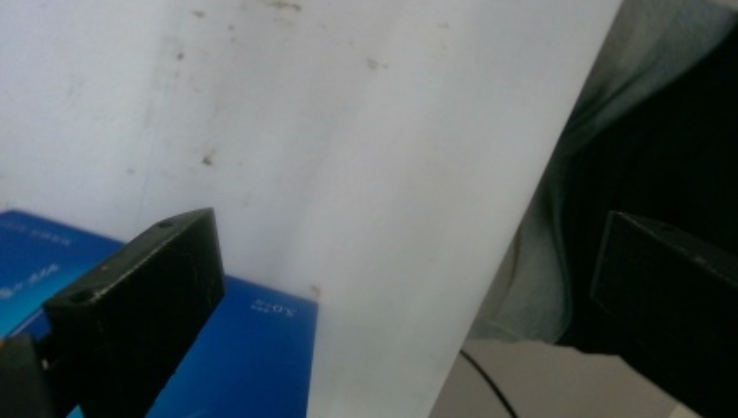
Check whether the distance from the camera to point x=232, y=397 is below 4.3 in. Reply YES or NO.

NO

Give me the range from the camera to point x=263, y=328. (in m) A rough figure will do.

0.26 m

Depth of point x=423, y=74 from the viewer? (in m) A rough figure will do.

0.28 m

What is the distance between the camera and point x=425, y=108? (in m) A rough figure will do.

0.29 m

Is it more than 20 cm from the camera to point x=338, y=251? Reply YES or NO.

YES

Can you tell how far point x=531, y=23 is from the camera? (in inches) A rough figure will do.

11 in

